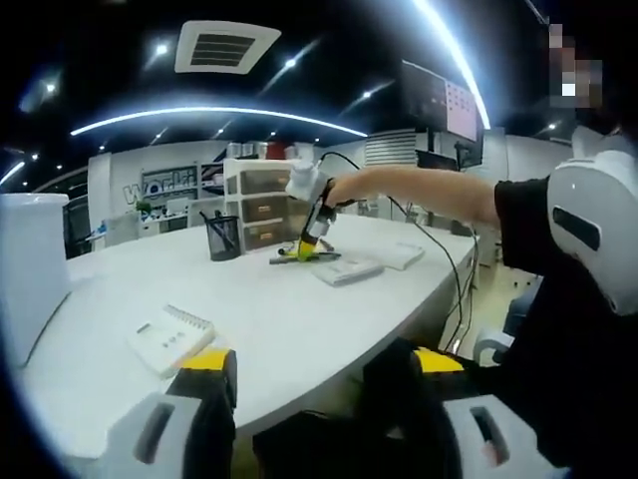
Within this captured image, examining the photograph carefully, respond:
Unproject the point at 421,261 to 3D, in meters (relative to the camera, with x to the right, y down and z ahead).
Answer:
(0.215, 0.019, 0.427)

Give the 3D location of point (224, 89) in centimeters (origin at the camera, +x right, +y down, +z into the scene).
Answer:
(-158.6, -263.7, 233.7)

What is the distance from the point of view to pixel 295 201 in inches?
22.18

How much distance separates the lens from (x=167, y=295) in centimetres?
28.1

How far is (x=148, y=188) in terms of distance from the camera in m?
3.426

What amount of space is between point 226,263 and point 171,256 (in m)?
0.224

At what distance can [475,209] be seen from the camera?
277 mm

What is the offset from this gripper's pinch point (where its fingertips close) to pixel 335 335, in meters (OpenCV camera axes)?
(0.015, 0.037, 0.088)

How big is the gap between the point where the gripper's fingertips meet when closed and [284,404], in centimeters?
7.0

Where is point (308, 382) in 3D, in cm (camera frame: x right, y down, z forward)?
(-1.2, 10.7, 15.1)

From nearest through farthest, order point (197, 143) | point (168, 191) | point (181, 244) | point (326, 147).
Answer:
point (181, 244) → point (168, 191) → point (197, 143) → point (326, 147)

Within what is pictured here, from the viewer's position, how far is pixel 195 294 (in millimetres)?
293

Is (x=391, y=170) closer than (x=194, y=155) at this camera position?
Yes

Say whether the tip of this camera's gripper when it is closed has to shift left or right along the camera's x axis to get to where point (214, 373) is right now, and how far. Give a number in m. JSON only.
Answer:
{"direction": "left", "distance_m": 0.042}

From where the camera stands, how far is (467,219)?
29.9cm

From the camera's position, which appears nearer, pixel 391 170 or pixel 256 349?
pixel 256 349

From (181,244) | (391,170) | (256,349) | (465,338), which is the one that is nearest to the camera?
(256,349)

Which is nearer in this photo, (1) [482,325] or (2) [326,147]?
(1) [482,325]

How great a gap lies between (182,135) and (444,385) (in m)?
5.743

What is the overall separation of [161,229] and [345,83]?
11.774 ft

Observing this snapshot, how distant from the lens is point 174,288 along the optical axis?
0.307 m

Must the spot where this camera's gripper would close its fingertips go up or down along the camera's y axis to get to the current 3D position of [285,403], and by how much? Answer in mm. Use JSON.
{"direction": "down", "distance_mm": 64}

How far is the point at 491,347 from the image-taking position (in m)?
0.349

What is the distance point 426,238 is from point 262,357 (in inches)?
25.22

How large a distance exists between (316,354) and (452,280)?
1.157 ft

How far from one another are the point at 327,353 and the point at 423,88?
3.776 feet

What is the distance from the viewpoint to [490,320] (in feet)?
4.038
